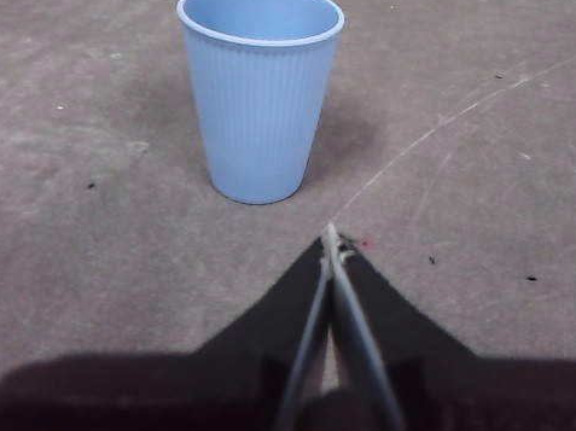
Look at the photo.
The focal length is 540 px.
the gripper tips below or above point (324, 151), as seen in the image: Below.
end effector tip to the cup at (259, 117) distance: 14.9 cm.
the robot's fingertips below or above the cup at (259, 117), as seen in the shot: Below.
